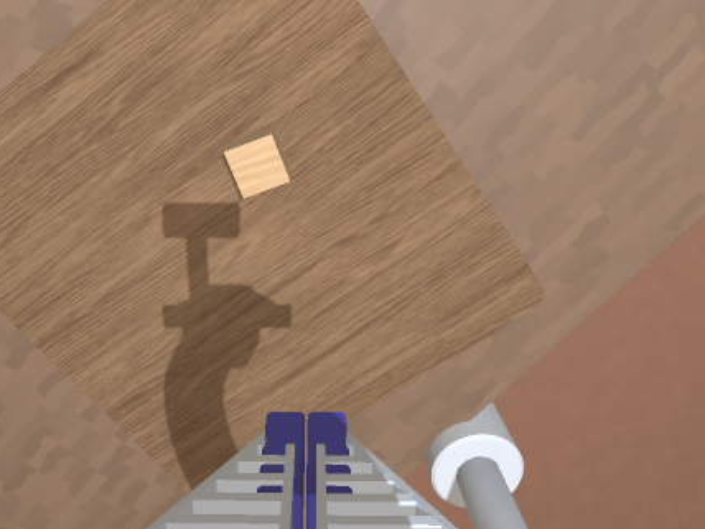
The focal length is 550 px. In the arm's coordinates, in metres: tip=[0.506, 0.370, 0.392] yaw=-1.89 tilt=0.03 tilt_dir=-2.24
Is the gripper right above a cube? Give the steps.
Cube: at (257, 162)
Going straight down, the gripper lands at: (300, 164)
Gap right in the image ≈ -0.032 m
Gap up in the image ≈ 0.010 m
Image right, in the arm's axes = (cos(yaw), sin(yaw)) = (cos(-1.89), sin(-1.89)) = (-0.314, -0.949)
Image up, in the arm's axes = (-sin(yaw), cos(yaw)) = (0.949, -0.314)
Move = gap right × image right + gap up × image up = -0.032 × (-0.314, -0.949) + 0.010 × (0.949, -0.314) = (0.020, 0.027) m
New position = tip + move = (0.506, 0.370) + (0.020, 0.027) = (0.526, 0.397) m
Length of the move = √(0.020² + 0.027²) = 0.034 m
Lined up (within 0.02 m)? 0.034 ≥ 0.02, so no
